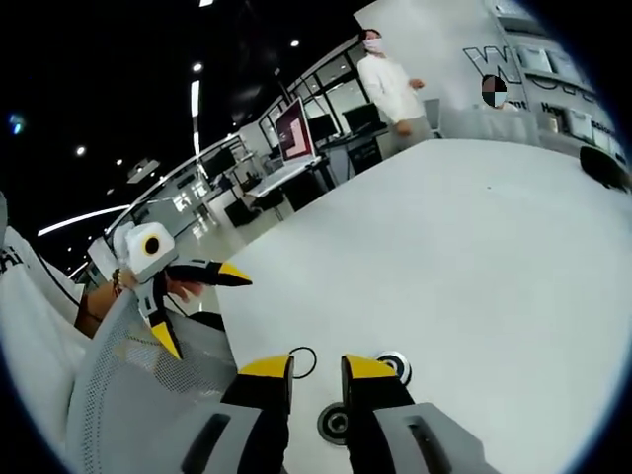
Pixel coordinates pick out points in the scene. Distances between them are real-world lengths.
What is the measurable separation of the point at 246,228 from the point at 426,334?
3.396 metres

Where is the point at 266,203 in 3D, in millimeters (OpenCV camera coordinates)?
(-858, -827, 3336)

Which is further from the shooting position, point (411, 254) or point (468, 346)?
point (411, 254)

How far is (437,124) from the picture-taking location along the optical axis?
1.511m

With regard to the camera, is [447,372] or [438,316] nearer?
[447,372]

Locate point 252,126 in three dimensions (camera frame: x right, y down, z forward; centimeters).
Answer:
(-162.0, -313.8, 431.5)

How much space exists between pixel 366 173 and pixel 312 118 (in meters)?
2.079

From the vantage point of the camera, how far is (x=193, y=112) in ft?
7.591

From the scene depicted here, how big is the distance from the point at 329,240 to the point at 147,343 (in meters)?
0.369

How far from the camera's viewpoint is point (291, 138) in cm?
74.5

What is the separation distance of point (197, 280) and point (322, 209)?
397 millimetres

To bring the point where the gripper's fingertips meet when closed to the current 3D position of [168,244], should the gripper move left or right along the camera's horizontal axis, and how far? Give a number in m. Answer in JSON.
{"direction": "left", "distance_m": 0.206}

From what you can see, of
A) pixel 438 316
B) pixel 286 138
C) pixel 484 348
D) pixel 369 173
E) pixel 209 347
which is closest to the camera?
pixel 484 348

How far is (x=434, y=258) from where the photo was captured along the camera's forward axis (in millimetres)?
268

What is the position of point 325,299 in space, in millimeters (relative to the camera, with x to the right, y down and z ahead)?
(11, 65, 294)

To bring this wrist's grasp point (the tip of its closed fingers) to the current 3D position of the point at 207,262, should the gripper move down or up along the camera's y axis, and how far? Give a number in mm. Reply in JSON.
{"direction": "up", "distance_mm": 50}

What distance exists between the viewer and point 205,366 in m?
0.236

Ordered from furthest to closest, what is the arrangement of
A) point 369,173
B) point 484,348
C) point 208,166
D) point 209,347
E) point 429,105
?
point 208,166, point 429,105, point 369,173, point 209,347, point 484,348

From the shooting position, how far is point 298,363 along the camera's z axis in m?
0.223

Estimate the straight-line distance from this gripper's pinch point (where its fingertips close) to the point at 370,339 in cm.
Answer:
11.0

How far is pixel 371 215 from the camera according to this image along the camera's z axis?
0.441m

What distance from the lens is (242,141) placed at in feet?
14.258

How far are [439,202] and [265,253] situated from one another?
16.36 inches

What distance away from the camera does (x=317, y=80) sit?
9.849ft

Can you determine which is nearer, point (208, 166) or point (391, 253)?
point (391, 253)

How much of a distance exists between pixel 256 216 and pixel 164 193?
275.0 cm

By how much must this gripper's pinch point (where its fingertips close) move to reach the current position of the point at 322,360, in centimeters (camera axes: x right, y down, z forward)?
(0.1, 5.9, 8.9)
